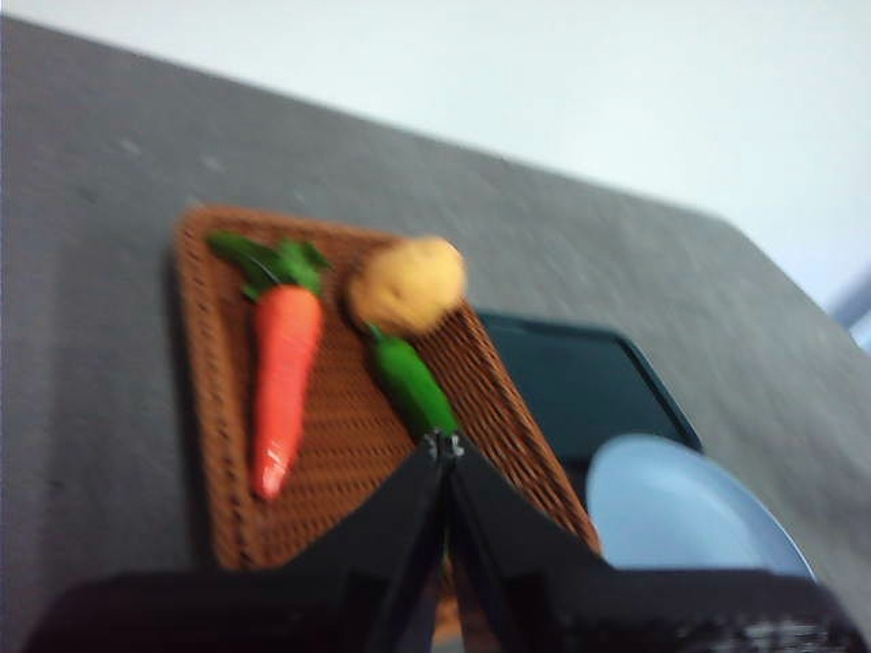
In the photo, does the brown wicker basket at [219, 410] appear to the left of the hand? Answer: Yes
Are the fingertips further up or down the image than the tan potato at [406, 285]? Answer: Down
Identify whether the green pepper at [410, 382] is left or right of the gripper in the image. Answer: left
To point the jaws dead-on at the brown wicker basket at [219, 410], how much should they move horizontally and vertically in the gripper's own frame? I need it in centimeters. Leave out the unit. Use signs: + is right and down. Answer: -10.5, 6.5
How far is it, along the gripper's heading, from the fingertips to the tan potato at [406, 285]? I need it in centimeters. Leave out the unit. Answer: 27.7
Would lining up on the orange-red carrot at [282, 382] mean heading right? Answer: No
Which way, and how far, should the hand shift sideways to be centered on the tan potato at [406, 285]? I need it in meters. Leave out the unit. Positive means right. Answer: -0.026
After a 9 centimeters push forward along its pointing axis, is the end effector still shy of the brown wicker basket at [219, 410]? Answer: Yes
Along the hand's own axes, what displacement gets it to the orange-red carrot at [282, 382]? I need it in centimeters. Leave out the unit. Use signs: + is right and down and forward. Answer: -9.0, 7.7, 19.4
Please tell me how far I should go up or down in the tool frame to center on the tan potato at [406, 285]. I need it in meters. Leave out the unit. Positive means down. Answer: 0.045
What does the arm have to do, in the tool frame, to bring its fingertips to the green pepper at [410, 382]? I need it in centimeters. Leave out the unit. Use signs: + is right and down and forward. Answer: -2.3, 9.9, 24.0
